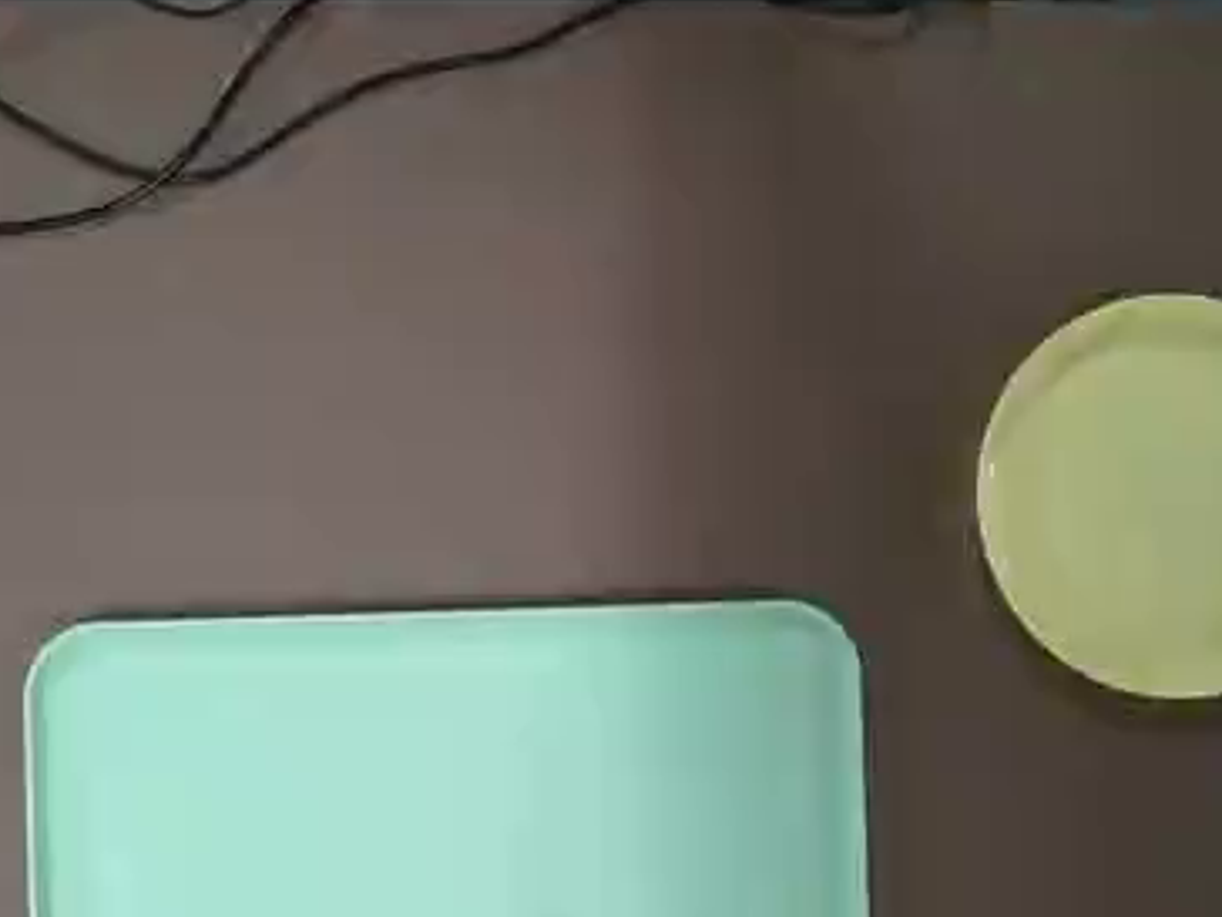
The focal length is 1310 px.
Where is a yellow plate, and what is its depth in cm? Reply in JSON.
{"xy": [1176, 465], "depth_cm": 61.0}
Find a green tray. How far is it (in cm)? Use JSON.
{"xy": [461, 908], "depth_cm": 59.9}
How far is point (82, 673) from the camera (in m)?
0.599
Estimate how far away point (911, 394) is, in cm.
61.2
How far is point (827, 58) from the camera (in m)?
0.617
